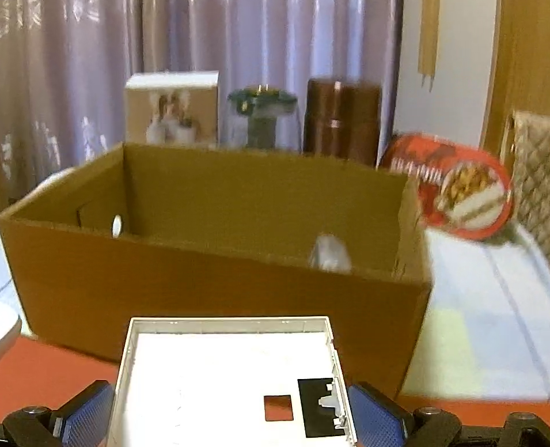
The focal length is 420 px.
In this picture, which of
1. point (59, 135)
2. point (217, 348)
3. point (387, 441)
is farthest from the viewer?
point (59, 135)

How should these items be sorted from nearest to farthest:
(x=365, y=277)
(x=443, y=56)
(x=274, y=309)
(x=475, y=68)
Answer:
1. (x=365, y=277)
2. (x=274, y=309)
3. (x=475, y=68)
4. (x=443, y=56)

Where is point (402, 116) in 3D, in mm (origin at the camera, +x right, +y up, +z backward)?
(404, 344, -1301)

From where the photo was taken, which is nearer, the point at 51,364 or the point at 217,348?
the point at 217,348

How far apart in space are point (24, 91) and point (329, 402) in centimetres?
182.8

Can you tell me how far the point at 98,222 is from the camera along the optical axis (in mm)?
452

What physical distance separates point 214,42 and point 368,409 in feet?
4.914

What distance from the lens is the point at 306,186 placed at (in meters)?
0.455

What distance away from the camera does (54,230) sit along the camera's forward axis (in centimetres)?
28.8

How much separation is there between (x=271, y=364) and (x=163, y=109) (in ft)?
1.635

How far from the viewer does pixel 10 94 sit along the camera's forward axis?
151.5 cm

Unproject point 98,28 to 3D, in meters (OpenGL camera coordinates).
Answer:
(-0.630, 0.752, -1.400)

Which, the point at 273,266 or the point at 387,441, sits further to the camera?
the point at 273,266

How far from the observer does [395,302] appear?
0.819ft

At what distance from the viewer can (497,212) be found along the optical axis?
1.816ft

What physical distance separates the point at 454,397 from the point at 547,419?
96 millimetres

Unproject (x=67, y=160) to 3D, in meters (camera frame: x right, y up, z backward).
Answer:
(-0.859, 0.288, -1.657)

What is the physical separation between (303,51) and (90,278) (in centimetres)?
126.4

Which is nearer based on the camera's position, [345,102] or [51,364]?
[51,364]

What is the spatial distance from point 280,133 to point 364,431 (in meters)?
0.536

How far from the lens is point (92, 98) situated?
1526mm

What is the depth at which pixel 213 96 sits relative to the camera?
577 millimetres

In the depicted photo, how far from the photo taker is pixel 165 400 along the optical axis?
0.133 meters
